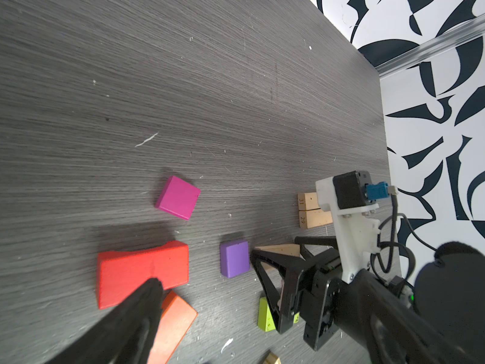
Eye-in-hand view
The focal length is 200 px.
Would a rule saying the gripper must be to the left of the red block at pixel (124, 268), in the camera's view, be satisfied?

no

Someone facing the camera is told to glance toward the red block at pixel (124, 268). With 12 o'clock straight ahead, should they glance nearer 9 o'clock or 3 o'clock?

3 o'clock

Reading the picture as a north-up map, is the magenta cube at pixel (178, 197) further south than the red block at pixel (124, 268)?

no

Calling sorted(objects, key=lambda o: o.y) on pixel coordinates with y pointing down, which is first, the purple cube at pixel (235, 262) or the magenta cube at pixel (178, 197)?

the magenta cube

